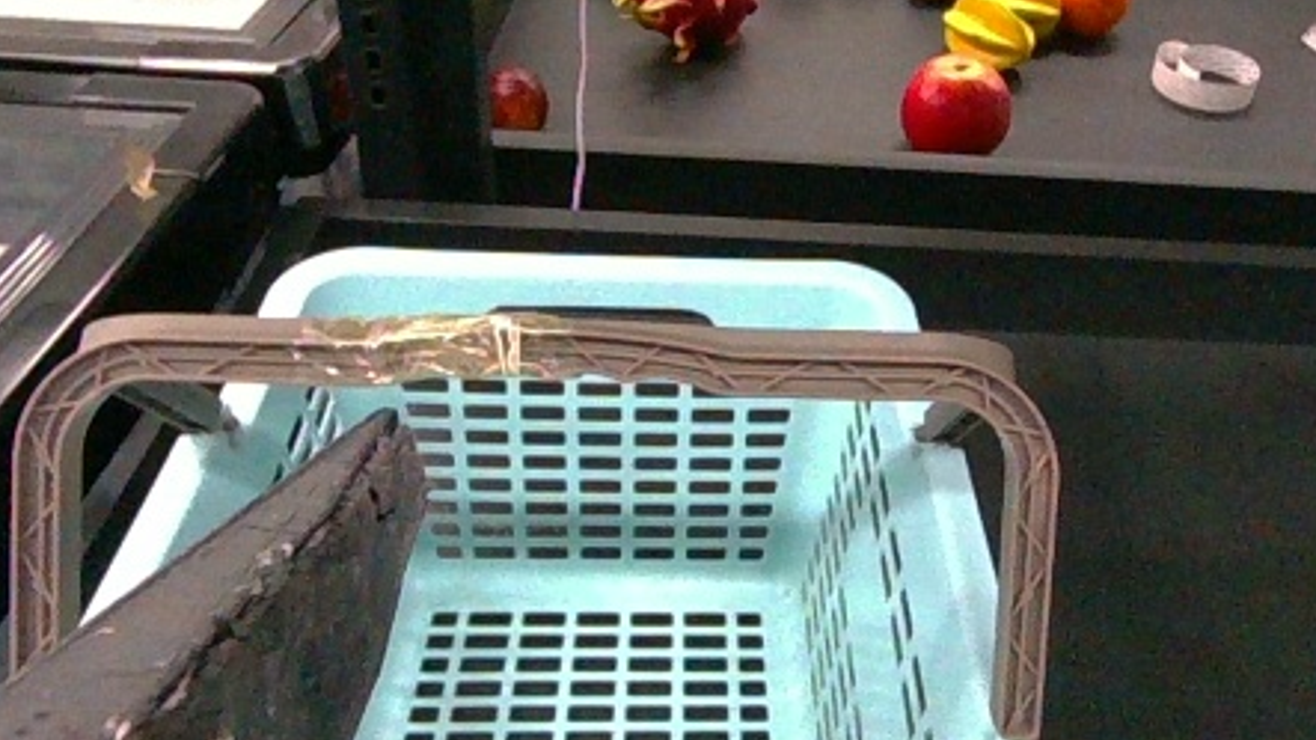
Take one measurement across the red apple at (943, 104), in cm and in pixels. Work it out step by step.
Physical size ≈ 9.7 cm
Edges: (901, 104), (1011, 104)
Size in the image = 1011 - 901 = 110 px
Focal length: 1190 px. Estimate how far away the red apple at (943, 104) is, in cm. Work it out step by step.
Depth = focal length · physical size / size in the image = 1190 · 9.7 / 110 = 104.9 cm
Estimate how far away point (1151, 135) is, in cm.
116.4
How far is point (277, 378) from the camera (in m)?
0.320
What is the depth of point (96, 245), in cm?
61.9
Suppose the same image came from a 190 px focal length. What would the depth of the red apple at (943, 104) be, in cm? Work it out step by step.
Depth = focal length · physical size / size in the image = 190 · 9.7 / 110 = 16.8 cm
